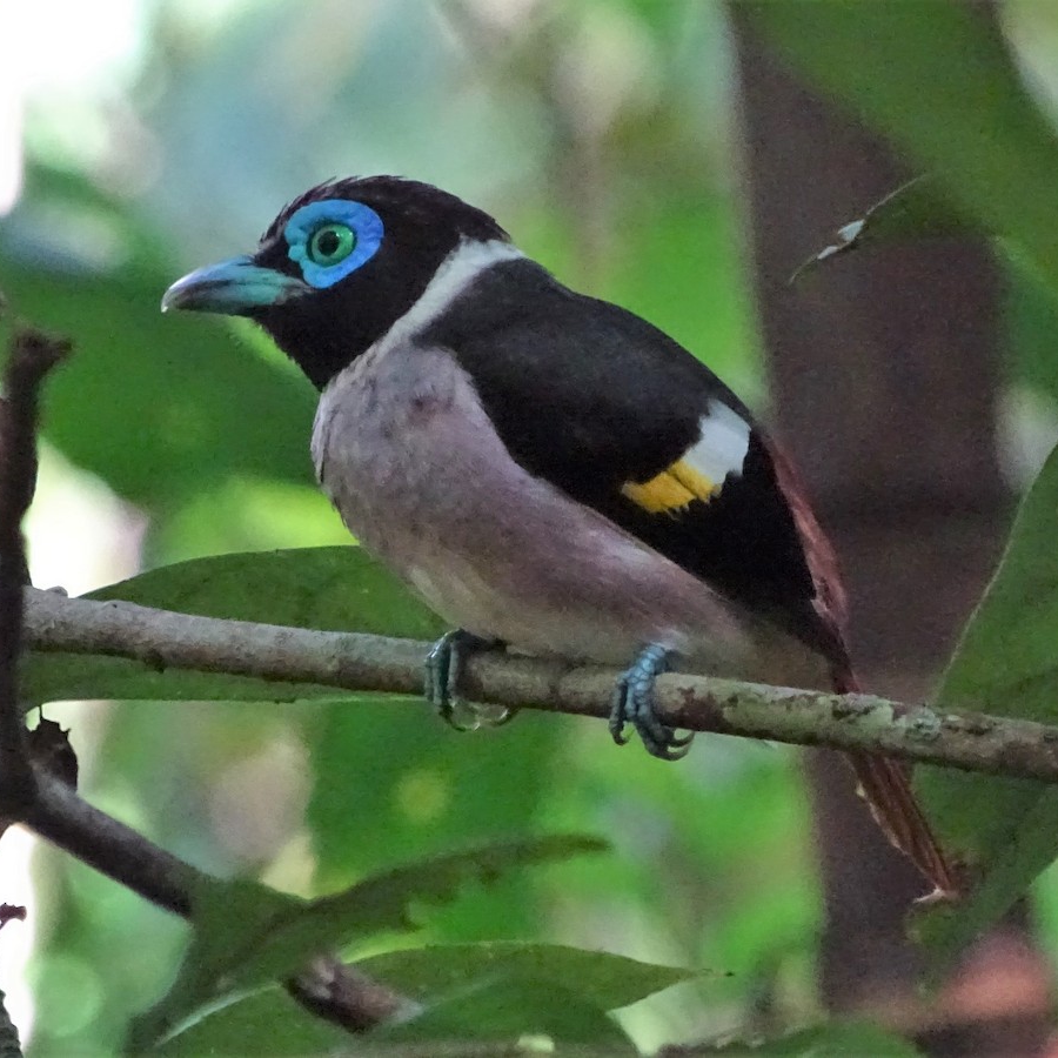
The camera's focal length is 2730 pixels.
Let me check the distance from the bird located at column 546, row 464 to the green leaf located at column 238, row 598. 7.0cm
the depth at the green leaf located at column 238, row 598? 42.2cm
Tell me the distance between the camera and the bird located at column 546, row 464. 47.0cm
